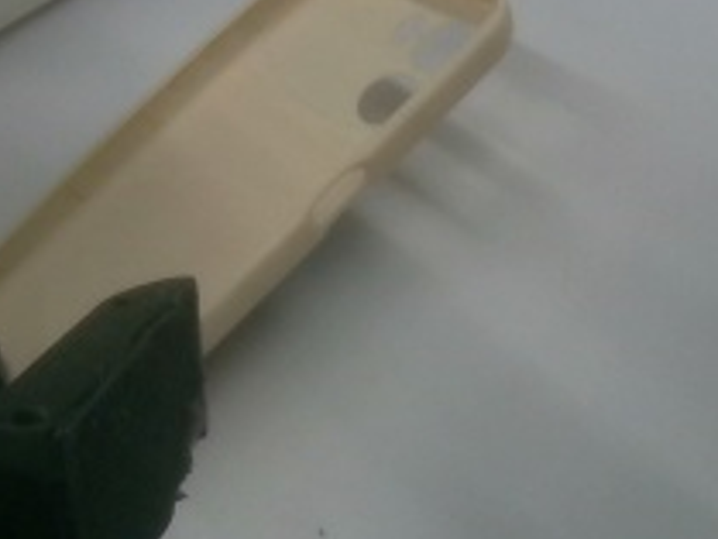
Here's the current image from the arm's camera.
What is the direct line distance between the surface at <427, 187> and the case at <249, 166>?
Somewhere around 5.3 cm.
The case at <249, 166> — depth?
It's roughly 22.1 cm from the lens.
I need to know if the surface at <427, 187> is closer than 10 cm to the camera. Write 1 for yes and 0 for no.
0
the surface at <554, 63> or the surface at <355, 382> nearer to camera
The nearer one is the surface at <355, 382>.
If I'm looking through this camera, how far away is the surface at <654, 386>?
About 17.7 cm.
